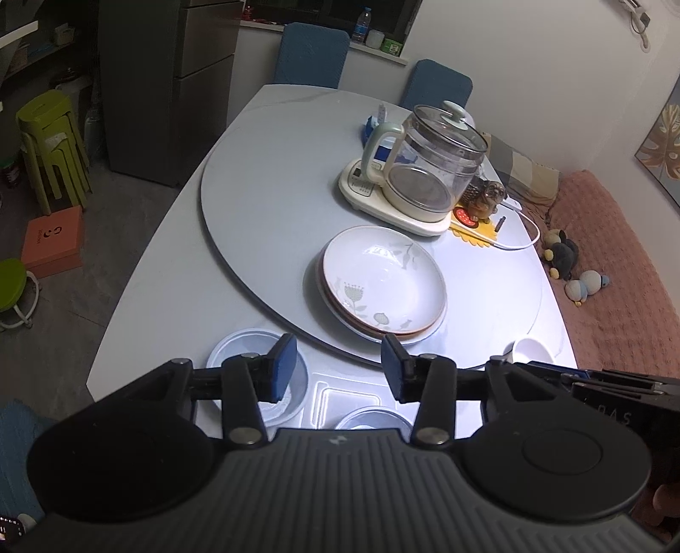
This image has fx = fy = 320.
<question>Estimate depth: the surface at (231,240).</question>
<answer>Relative to the camera, the surface at (231,240) sits at a depth of 19.1 inches.</answer>
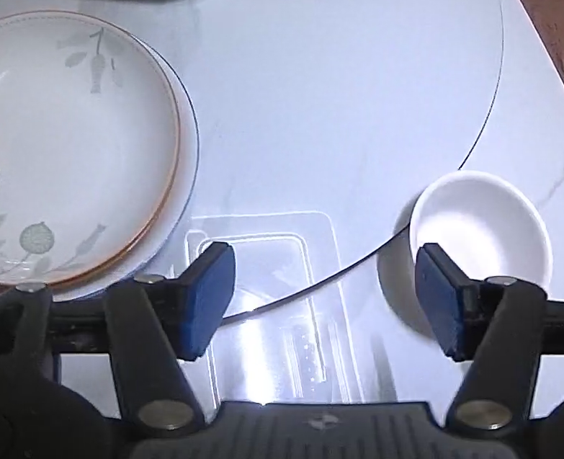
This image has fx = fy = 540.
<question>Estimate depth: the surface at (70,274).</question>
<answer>Relative to the camera, the surface at (70,274) sits at a depth of 11.0 inches.</answer>
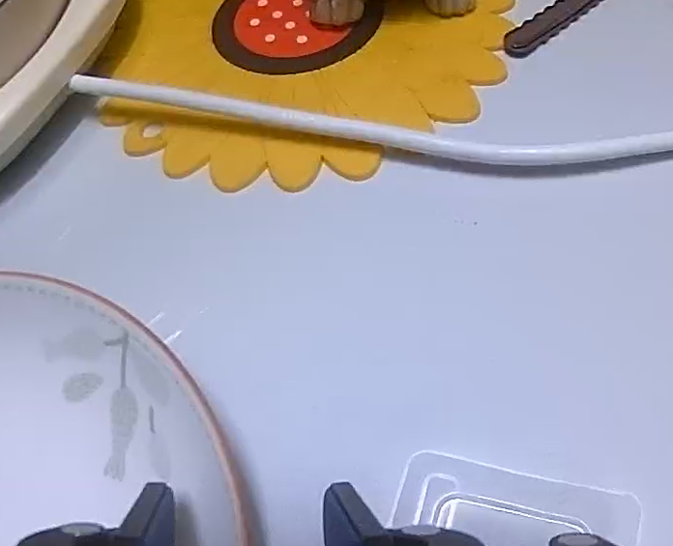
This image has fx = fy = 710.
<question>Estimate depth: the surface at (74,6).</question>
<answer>Relative to the camera, the surface at (74,6) sits at a depth of 10.3 inches.</answer>
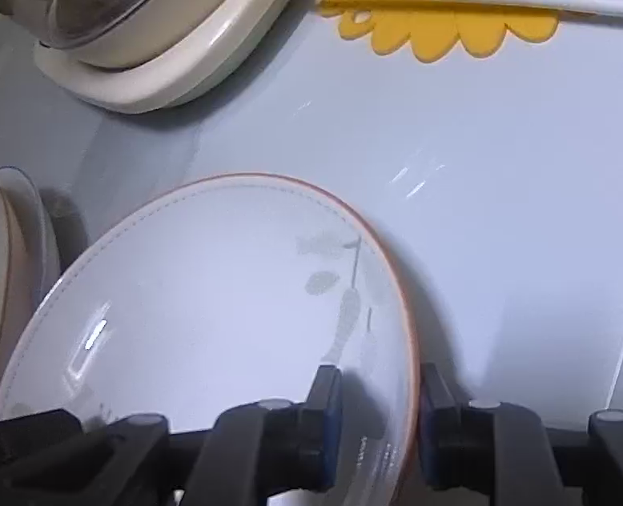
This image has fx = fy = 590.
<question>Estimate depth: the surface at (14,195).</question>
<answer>Relative to the camera, the surface at (14,195) sits at a depth of 11.7 inches.</answer>
